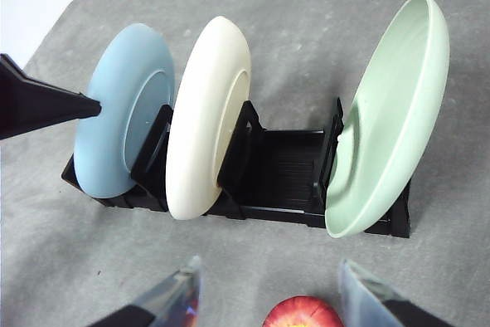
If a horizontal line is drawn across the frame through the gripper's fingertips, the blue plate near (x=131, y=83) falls above it.
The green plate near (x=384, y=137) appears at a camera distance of 340 millimetres.
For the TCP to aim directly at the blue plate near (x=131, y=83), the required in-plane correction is 135 millimetres left and 44 millimetres up.
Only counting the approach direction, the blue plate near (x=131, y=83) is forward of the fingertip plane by 264 millimetres.
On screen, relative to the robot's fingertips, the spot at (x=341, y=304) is lower.
